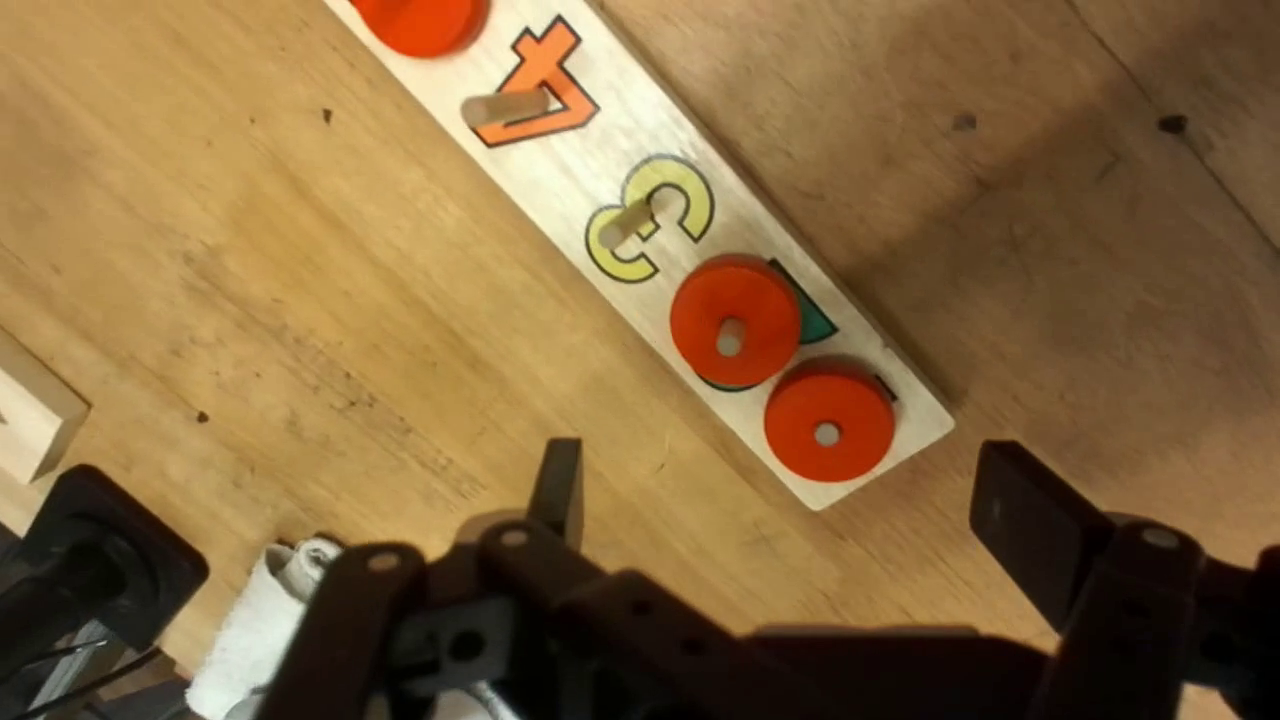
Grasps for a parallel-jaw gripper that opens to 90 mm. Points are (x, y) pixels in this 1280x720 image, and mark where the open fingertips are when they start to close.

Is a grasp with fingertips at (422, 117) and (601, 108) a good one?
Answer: Yes

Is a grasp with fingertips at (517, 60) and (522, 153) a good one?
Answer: Yes

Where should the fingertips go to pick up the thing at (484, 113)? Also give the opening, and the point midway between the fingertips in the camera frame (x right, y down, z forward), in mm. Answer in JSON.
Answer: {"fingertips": [[505, 51], [519, 160]], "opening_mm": 29, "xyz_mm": [-37, -73, 208]}

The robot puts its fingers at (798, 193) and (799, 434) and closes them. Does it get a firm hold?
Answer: No

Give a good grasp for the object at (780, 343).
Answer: [[632, 314], [848, 312]]

